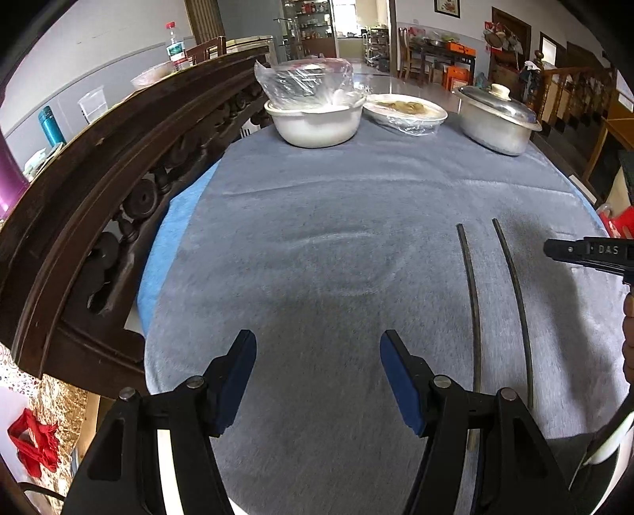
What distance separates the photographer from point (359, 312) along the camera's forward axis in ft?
0.695

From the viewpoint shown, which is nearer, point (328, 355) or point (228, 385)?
point (228, 385)

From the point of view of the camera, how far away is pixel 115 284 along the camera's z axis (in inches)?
9.41

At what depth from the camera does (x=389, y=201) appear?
288 millimetres

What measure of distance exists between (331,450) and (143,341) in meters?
0.303

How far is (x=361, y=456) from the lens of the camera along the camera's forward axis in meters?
0.144

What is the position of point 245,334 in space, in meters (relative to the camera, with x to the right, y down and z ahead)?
(-0.033, 0.029, 0.107)

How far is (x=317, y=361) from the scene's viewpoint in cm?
19.2

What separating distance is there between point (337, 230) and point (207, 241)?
0.530ft

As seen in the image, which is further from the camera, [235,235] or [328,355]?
[235,235]

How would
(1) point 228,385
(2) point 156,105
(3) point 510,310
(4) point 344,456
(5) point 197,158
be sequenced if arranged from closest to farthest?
(1) point 228,385, (4) point 344,456, (3) point 510,310, (2) point 156,105, (5) point 197,158

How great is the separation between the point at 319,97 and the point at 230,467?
45.8 cm

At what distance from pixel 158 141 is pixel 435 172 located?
426 mm

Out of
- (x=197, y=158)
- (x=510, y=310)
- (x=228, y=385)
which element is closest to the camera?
(x=228, y=385)

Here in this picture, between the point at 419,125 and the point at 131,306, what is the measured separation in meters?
0.573

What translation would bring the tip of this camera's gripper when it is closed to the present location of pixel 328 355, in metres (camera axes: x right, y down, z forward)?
(0.010, 0.034, 0.064)

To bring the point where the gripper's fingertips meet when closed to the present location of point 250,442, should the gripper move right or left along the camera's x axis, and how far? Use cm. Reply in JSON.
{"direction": "left", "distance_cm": 5.4}

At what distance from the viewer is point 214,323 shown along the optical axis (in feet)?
0.723

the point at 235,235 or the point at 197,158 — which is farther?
the point at 197,158

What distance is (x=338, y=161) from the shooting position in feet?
1.152

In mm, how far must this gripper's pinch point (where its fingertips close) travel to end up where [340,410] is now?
84

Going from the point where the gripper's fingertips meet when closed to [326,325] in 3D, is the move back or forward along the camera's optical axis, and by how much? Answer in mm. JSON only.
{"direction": "forward", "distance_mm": 78}

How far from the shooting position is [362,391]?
174 millimetres

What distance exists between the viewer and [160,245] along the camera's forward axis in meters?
0.287

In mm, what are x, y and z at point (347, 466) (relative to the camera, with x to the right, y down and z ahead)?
(23, 148, 141)

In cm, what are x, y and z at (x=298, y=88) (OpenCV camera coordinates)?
(-2.6, -27.6, 28.9)

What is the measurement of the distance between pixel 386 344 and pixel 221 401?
0.076 metres
